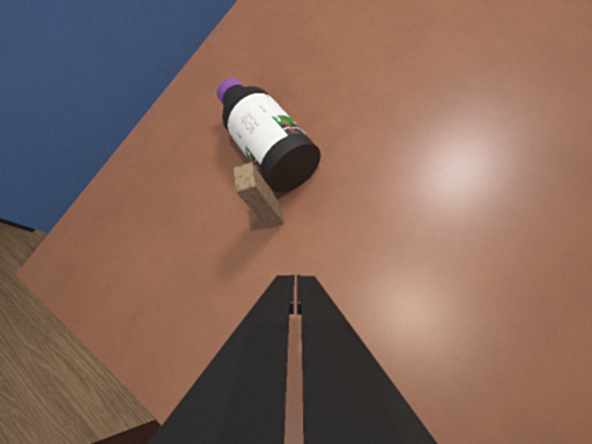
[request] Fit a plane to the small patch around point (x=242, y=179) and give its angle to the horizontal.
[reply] 0°
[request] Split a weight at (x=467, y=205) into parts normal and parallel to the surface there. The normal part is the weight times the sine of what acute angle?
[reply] 90°
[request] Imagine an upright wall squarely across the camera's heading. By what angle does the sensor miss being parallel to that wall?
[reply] 65°
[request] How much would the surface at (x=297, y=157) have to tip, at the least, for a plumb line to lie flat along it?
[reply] 0°
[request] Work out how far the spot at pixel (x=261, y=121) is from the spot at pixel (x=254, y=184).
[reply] 77 millimeters
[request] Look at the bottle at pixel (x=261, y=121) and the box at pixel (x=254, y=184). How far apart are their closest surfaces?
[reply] 4 millimeters
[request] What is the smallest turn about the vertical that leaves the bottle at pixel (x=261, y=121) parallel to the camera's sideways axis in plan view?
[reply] 56°
